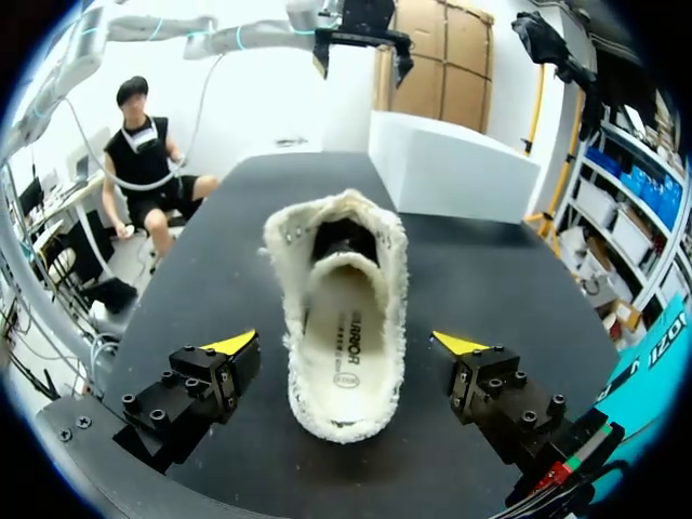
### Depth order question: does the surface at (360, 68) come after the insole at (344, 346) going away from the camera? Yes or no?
Yes.

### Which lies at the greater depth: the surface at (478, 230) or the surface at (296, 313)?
surface at (478, 230)

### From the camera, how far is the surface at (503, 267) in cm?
27.5

